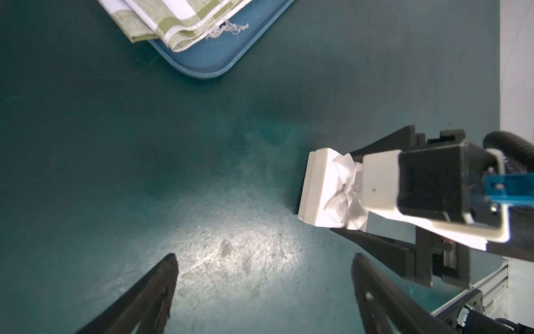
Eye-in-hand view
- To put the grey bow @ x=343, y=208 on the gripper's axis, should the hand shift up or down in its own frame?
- For pointing at the grey bow @ x=343, y=208, the required vertical shift in gripper coordinates is down.
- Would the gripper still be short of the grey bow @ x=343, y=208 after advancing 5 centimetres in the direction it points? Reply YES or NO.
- YES
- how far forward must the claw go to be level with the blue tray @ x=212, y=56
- Approx. 12.5 centimetres.
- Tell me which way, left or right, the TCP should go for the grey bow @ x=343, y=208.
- Easy: right.
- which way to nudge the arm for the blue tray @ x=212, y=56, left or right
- Left for the blue tray @ x=212, y=56.
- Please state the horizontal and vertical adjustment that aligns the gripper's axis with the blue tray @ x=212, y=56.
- It's 4.6 centimetres to the left and 9.1 centimetres up.
